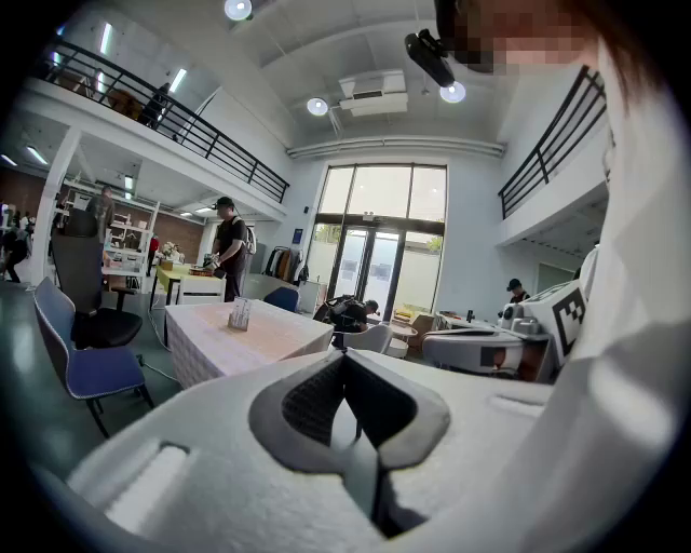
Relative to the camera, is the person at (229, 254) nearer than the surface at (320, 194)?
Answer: Yes.
